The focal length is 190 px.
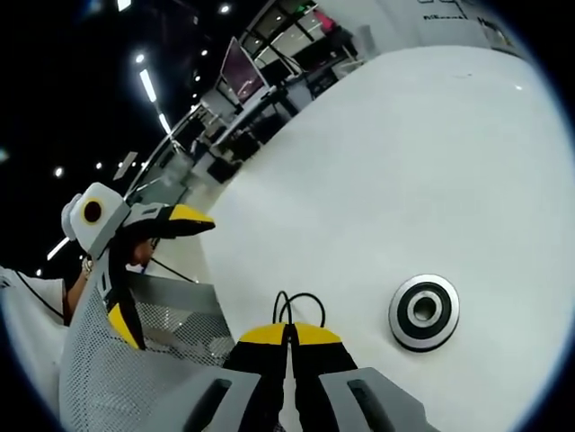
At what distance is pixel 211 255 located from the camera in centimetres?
31.1

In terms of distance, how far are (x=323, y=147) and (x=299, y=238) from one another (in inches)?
6.58

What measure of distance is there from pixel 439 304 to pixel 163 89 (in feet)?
14.300

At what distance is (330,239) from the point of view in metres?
0.170

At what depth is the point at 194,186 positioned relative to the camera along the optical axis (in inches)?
167.97

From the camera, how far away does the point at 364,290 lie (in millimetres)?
123

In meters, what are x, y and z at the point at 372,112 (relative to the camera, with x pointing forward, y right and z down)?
(0.255, 0.138, -0.195)

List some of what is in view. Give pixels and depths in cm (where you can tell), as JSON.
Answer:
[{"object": "rubber rings", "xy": [300, 308]}, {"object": "metal wheel", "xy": [424, 311], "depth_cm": 7.6}]

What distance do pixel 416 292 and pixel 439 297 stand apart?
1.5 cm

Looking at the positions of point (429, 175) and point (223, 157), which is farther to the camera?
point (223, 157)

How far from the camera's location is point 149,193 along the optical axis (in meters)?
3.798

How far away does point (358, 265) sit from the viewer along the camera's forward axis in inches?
5.42

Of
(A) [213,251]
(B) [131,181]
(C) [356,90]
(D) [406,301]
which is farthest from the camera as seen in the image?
(B) [131,181]

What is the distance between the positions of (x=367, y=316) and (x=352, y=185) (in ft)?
0.434

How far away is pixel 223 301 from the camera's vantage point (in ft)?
0.706

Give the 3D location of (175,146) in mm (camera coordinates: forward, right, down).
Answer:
(3719, -2790, -2013)

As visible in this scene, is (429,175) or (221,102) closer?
(429,175)

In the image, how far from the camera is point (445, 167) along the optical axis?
0.408ft
